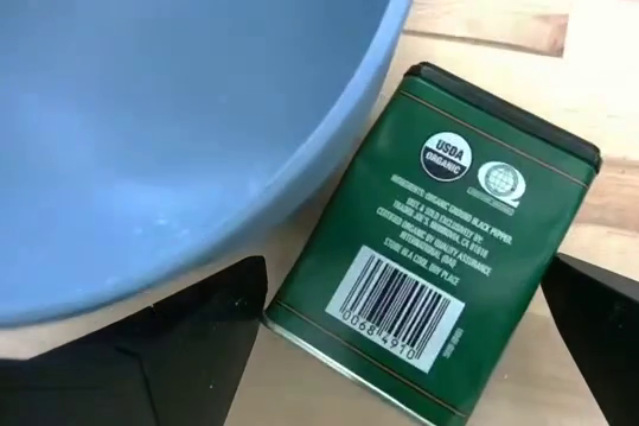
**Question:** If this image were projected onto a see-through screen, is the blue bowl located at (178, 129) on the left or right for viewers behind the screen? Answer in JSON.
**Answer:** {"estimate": "right"}

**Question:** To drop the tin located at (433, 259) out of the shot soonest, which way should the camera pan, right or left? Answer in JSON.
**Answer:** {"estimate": "left"}

